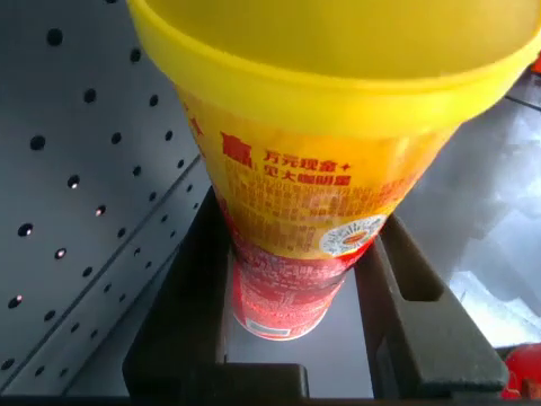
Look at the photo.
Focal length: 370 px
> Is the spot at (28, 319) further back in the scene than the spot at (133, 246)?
No.
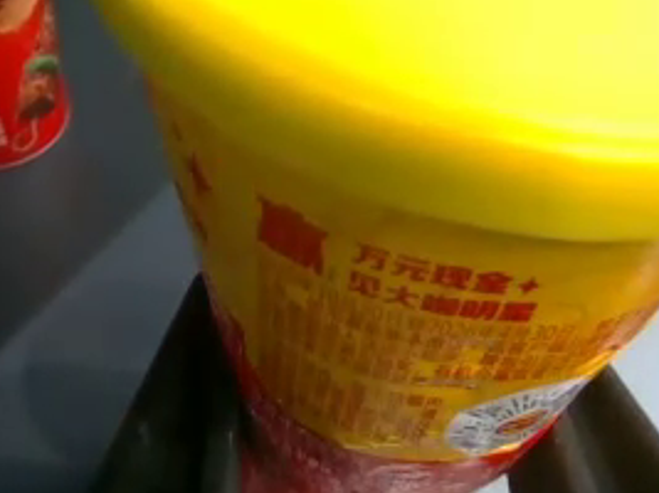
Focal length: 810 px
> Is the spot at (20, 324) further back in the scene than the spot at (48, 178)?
No.
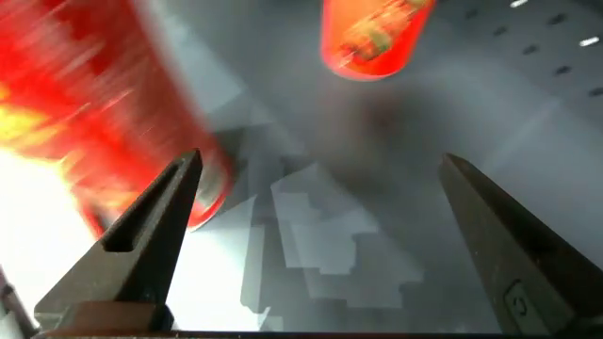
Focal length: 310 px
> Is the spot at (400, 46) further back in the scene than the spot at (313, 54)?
No.
